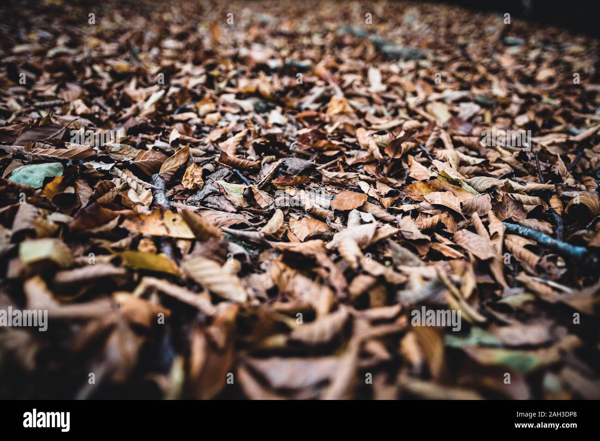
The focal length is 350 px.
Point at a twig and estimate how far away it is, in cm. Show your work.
Position in the image: (554, 213)
Edge pixels: (533, 151), (562, 238)
Size in pixels = √((562 − 533)² + (238 − 151)²) = 92 px
Physical size ≈ 11.2 cm
Depth = focal length × physical size ÷ size in pixels = 350 × 11.2 ÷ 92 = 42.6 cm
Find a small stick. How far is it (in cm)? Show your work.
Position in the image: (551, 242)
Edge pixels: (502, 223), (596, 259)
Size in pixels = √((596 − 502)² + (259 − 223)²) = 101 px
Physical size ≈ 11.4 cm
Depth = focal length × physical size ÷ size in pixels = 350 × 11.4 ÷ 101 = 39.5 cm
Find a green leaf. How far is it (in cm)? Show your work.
Position in the image: (36, 173)
Edge pixels: (8, 179), (62, 168)
Size in pixels = √((62 − 8)² + (179 − 168)²) = 55 px
Physical size ≈ 6.7 cm
Depth = focal length × physical size ÷ size in pixels = 350 × 6.7 ÷ 55 = 42.6 cm
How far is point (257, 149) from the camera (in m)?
0.572
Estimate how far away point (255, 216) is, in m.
0.449
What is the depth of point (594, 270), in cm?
36.2
